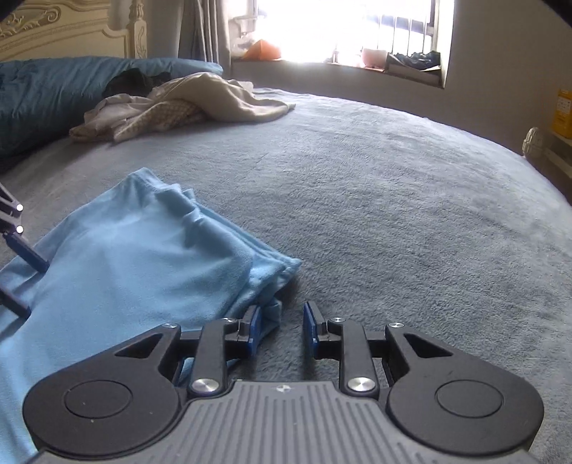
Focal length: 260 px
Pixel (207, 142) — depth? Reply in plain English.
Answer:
Around 40.7 cm.
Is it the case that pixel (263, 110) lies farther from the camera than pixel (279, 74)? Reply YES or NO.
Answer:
NO
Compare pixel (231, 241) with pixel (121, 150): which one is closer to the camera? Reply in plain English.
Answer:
Pixel (231, 241), I think.
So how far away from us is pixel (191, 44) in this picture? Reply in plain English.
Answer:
Around 129.9 cm.
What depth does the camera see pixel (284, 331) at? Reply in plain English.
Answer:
15.5 cm, roughly.
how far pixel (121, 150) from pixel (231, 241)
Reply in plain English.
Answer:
Somewhere around 39.1 cm.
